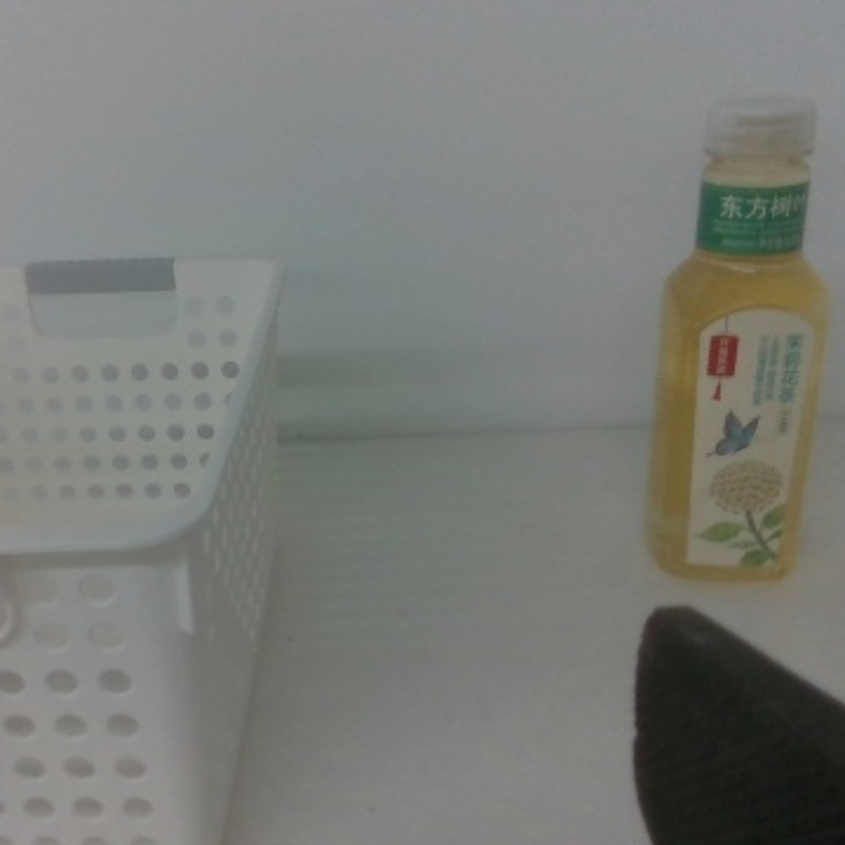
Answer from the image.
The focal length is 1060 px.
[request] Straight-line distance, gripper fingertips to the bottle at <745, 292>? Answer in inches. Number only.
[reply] 14.5
